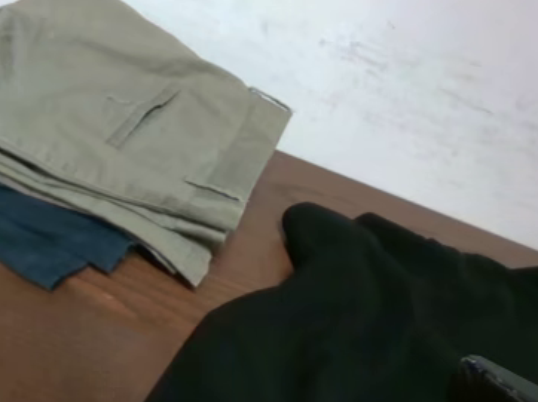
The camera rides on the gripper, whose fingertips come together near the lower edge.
To grasp the dark cloth located at [43, 238], the jaws have to slide left.
The approach depth from the fingertips to the dark cloth located at [43, 238] is about 20.8 centimeters.
